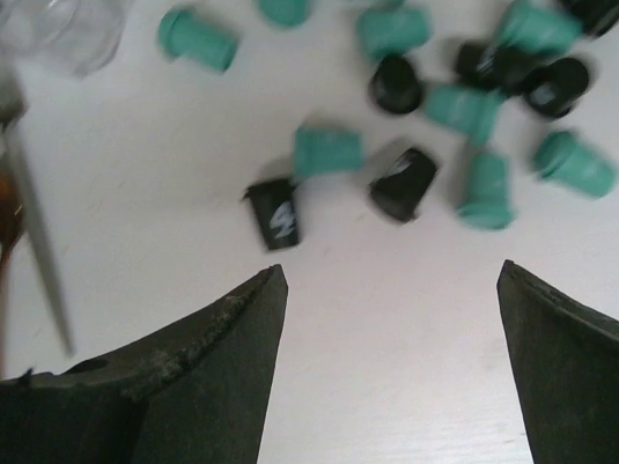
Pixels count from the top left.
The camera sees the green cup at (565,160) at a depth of 27.0 cm.
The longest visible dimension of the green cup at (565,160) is 5.0 cm.
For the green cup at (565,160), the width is 2.6 cm.
